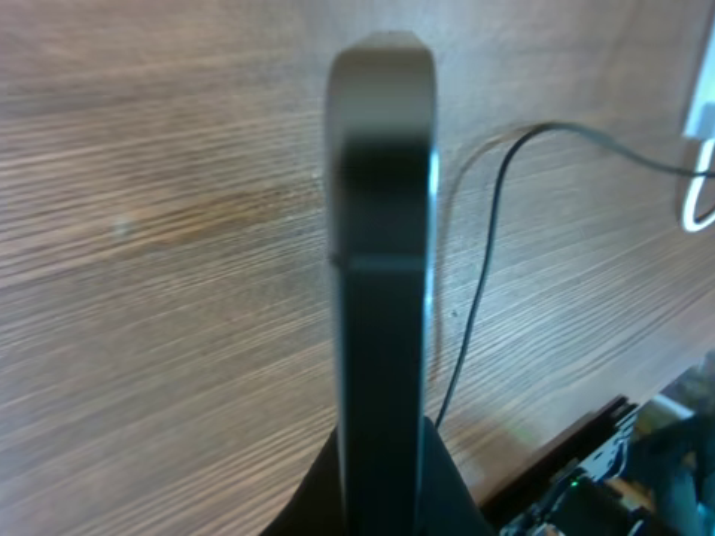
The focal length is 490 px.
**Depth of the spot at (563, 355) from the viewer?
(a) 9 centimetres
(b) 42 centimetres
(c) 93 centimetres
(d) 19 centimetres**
b

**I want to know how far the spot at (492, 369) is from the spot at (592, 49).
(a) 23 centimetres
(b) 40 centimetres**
a

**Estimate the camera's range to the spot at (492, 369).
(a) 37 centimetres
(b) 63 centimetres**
a

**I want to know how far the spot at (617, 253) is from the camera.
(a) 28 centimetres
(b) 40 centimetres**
b

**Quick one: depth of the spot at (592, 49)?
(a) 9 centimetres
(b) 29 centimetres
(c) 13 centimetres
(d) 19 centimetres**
b

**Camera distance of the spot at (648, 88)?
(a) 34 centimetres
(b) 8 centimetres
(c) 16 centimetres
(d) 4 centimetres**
a

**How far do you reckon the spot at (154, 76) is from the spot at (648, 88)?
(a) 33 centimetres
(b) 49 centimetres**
a

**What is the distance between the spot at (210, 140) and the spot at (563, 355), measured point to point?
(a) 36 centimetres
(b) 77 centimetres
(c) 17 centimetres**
a

